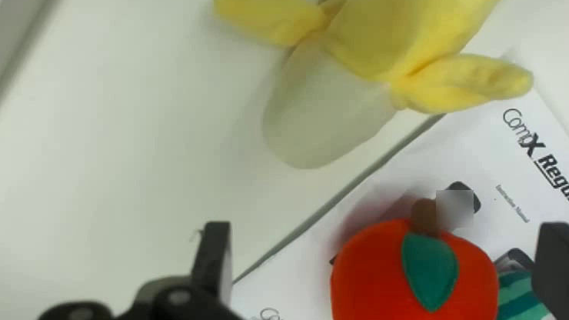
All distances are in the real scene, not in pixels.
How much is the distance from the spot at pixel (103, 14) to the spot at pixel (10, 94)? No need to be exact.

roughly 0.06 meters

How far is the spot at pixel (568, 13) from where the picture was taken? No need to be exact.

roughly 0.28 meters

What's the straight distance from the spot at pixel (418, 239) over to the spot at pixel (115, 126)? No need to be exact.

roughly 0.16 meters

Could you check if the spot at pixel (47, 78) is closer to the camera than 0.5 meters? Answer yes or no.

yes

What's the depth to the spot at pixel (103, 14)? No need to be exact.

roughly 0.25 meters

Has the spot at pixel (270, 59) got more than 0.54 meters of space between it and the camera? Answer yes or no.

no

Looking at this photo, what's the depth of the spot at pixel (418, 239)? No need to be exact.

roughly 0.28 meters

